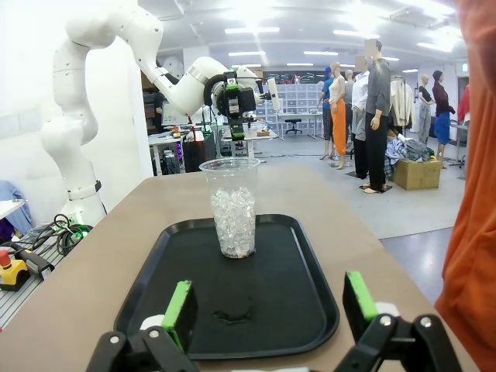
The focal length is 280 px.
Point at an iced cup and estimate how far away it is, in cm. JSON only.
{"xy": [231, 177], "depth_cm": 39.0}
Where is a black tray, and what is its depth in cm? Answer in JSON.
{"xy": [277, 284], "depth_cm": 34.9}
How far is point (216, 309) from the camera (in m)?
0.315
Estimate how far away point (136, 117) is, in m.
1.789
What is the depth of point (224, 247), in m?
0.428
